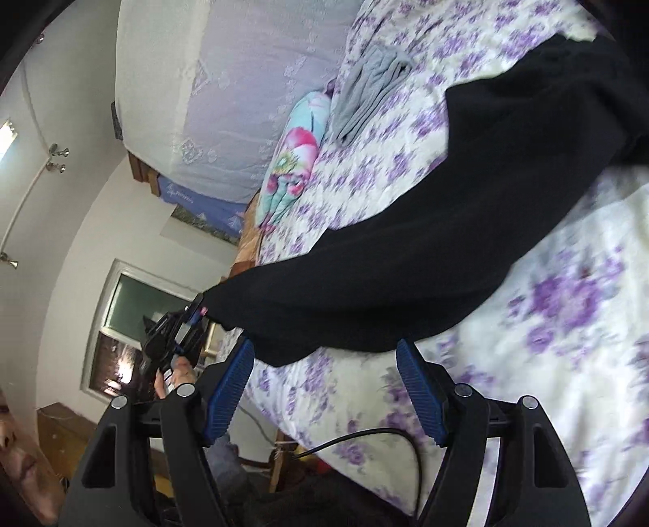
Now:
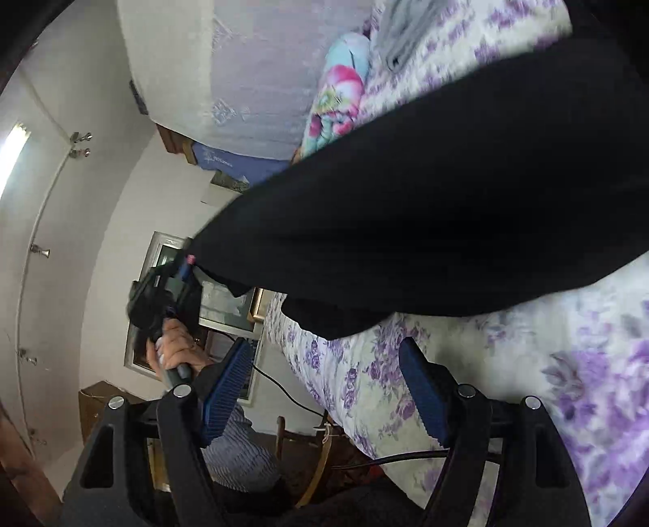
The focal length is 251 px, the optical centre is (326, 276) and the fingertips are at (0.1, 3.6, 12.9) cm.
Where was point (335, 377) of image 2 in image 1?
[281, 395]
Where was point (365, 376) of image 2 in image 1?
[300, 390]
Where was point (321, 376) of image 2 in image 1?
[271, 397]
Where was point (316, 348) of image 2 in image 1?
[266, 375]
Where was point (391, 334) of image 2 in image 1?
[316, 361]
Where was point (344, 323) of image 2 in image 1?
[292, 352]
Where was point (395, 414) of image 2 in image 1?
[318, 408]
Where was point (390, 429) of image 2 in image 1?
[316, 420]
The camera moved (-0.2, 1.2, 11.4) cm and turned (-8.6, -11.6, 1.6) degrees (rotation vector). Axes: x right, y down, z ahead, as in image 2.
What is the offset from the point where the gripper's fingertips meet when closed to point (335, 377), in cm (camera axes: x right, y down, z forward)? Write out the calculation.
In image 1: (281, 395)
Lens distortion: too large to triangulate
Depth ≈ 29.0 cm
Right of the camera ≈ 1.1 cm
Down from the camera ≈ 12.3 cm
Offset = (right, down, depth) - fingertips = (1.1, 12.3, 29.0) - (0.1, 3.6, 12.9) = (1.0, 8.7, 16.1) cm
Between the fingers? no
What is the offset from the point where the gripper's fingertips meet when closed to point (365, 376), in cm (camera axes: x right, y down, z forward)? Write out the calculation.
In image 1: (300, 390)
Lens distortion: too large to triangulate
Depth ≈ 22.2 cm
Right of the camera ≈ 3.7 cm
Down from the camera ≈ 9.4 cm
Offset = (right, down, depth) - fingertips = (3.7, 9.4, 22.2) - (0.1, 3.6, 12.9) = (3.6, 5.8, 9.3) cm
Between the fingers? no
